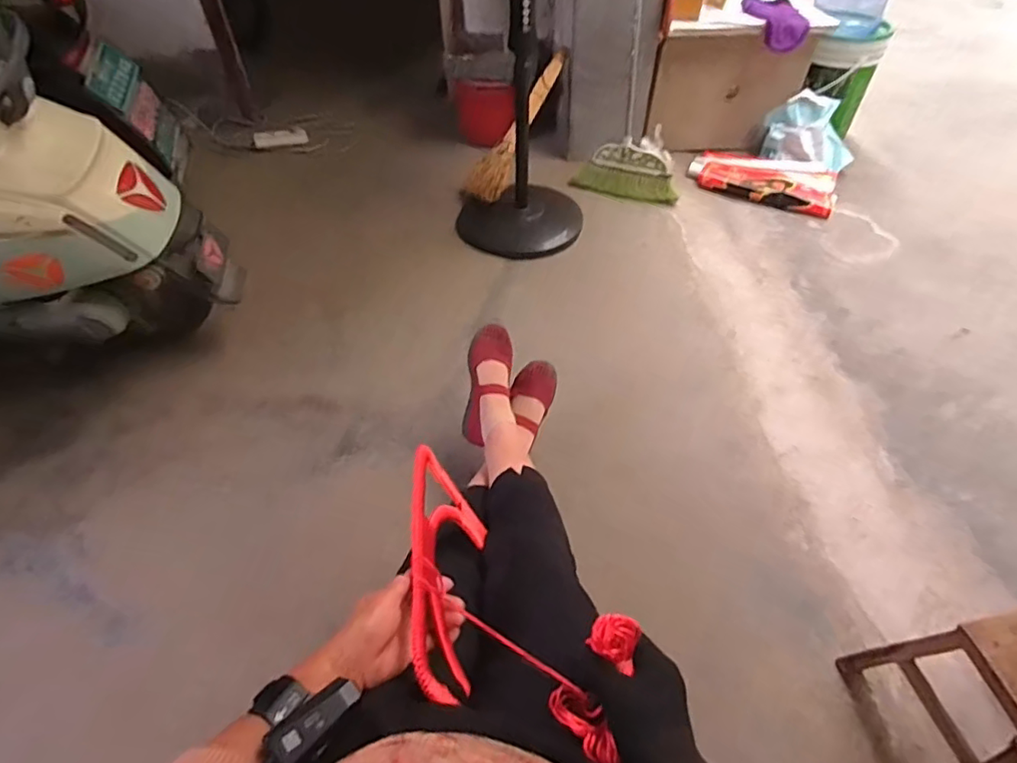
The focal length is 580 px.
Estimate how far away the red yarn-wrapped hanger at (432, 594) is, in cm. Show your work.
Endpoints: (433, 452), (428, 699)
Actual size ~ 29.1 cm
Size in pixels = sqrt((433 - 428)**2 + (699 - 452)**2) = 247 px
Distance = focal length * actual size / size in pixels = 580 * 29.1 / 247 = 68.3 cm
